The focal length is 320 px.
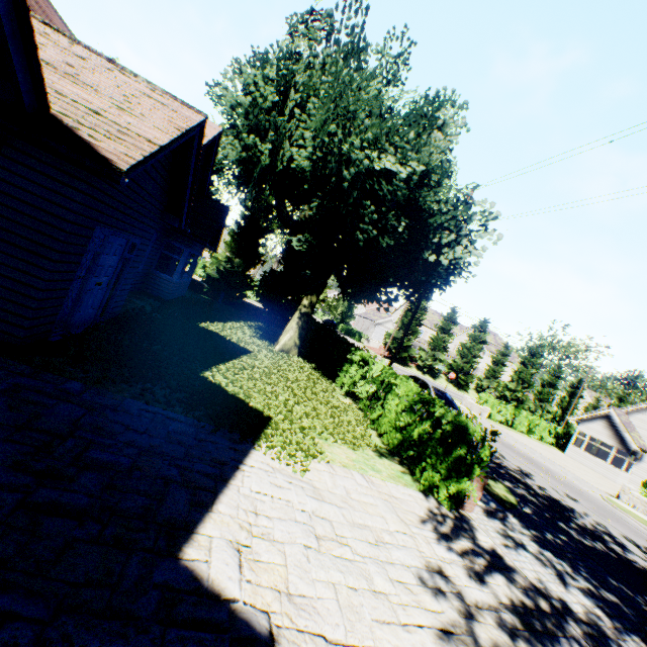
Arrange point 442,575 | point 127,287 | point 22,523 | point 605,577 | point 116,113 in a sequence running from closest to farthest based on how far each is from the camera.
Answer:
point 22,523
point 442,575
point 116,113
point 605,577
point 127,287

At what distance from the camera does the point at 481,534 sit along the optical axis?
6.15 m

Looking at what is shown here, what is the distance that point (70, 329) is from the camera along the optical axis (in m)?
6.58

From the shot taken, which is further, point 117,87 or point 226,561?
point 117,87

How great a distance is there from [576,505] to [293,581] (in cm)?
1342

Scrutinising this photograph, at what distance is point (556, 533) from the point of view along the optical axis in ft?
26.1

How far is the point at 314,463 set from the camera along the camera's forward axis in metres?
5.91

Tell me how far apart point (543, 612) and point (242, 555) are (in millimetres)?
4560

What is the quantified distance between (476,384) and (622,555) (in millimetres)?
45407

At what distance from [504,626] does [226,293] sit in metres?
20.2

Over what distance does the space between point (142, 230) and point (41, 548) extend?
7.25 metres

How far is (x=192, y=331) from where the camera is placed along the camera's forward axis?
11.2 metres

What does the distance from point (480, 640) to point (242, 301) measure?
72.6 feet

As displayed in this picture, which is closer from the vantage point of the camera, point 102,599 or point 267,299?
point 102,599

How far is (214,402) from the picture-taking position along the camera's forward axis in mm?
6301

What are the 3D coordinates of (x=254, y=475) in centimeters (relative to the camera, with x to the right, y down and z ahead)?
(-101, 221, 470)

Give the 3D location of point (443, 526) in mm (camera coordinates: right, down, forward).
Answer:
(2141, 3622, 5781)

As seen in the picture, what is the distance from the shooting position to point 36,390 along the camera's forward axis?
14.3 feet

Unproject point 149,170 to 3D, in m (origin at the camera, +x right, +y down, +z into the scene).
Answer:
(-3.74, -3.29, 6.94)

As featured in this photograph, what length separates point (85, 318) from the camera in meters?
7.20

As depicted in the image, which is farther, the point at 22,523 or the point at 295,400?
the point at 295,400

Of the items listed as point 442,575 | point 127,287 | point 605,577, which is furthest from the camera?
point 127,287

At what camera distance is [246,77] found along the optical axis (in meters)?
9.82
